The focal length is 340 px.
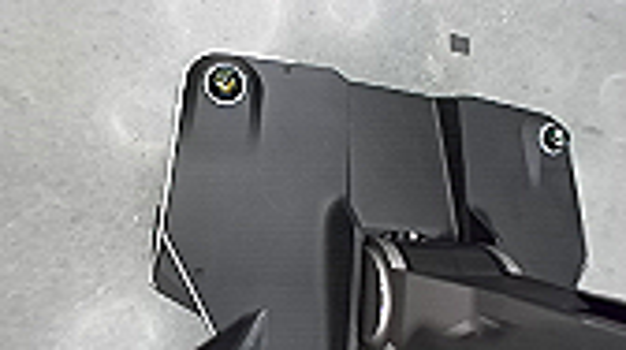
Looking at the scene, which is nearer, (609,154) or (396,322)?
(396,322)

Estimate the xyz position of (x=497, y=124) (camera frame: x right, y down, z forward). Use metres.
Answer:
(0.304, -0.083, 0.557)

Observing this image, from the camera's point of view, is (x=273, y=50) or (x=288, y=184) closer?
(x=288, y=184)

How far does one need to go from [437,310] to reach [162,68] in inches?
26.64

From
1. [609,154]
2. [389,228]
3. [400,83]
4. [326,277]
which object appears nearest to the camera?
[326,277]

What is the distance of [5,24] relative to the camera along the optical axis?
640mm

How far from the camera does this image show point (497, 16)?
3.176 feet

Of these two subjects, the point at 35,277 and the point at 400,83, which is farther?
the point at 400,83

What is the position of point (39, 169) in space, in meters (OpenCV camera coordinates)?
(-0.522, -0.011, 0.643)

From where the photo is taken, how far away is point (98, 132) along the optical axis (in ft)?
2.184

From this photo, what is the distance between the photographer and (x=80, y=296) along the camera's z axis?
640mm

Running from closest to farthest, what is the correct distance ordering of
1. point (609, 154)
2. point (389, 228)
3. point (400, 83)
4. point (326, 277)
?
point (326, 277)
point (389, 228)
point (400, 83)
point (609, 154)

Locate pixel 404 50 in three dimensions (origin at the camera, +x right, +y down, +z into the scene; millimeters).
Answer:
(236, -323, 873)

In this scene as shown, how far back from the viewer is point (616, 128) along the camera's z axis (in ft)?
3.480

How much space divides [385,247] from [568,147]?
44.9 centimetres

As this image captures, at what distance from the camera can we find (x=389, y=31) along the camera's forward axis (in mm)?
866

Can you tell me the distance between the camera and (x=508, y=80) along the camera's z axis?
959 millimetres

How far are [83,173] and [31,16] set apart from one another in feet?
1.046

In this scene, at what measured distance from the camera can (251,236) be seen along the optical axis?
0.408 metres

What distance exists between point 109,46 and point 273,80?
0.442 m

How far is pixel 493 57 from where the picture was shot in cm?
95.3

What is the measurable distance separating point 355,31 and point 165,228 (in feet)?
2.208

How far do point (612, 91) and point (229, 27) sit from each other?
1.182 meters
